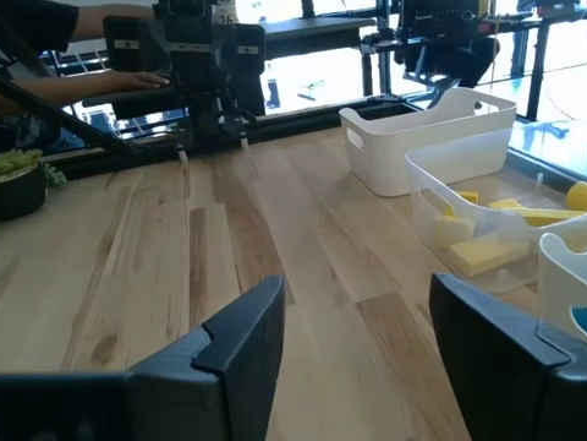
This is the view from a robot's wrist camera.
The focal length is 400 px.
Distance to the surface at (x=488, y=48) exceeds distance to the surface at (x=431, y=226) by how much? No need to be exact. -> 213 cm
Identify the one closer to the camera: the surface at (x=439, y=300) or the surface at (x=428, y=137). -> The surface at (x=439, y=300)
What's the range from the camera to the surface at (x=130, y=61)? No need to be exact. -> 50 cm
